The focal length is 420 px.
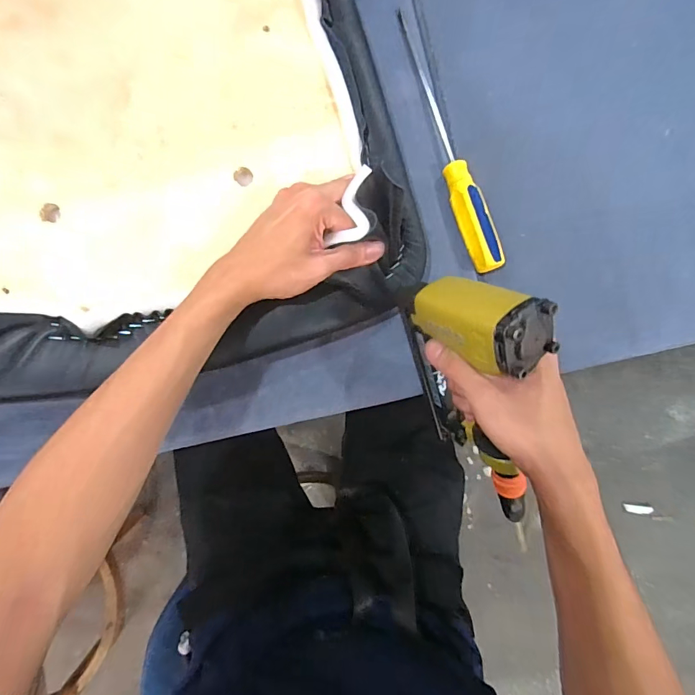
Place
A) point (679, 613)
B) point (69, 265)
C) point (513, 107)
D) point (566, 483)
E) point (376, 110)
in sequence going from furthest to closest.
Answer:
point (679, 613), point (513, 107), point (376, 110), point (69, 265), point (566, 483)

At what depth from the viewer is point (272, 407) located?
42.2 cm

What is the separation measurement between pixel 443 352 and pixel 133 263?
28.2 cm

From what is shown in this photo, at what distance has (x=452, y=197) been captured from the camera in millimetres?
427

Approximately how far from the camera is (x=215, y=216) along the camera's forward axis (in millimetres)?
377

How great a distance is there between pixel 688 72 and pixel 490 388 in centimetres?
47.0

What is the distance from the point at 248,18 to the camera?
0.380 meters

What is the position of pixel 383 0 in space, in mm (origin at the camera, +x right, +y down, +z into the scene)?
(38, -377, 445)

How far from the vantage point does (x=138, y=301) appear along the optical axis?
36.4 cm

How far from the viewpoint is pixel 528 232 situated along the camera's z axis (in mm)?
435

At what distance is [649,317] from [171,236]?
48.9 cm

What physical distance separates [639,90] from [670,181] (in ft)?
0.349

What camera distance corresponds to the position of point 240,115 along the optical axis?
1.252 feet

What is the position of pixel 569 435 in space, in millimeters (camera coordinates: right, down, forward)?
(151, 60, 295)

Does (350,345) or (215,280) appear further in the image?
(350,345)

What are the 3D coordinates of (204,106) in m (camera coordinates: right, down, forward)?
(-0.133, -0.223, 0.375)

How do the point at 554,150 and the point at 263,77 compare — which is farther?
the point at 554,150

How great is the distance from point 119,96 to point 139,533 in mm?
1136

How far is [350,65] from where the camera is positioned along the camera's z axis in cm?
39.7

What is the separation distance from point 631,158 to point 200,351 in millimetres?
489

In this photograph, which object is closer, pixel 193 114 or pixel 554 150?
pixel 193 114

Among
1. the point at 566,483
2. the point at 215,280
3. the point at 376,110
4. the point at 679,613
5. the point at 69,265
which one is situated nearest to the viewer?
the point at 566,483

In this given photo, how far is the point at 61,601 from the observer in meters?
0.252
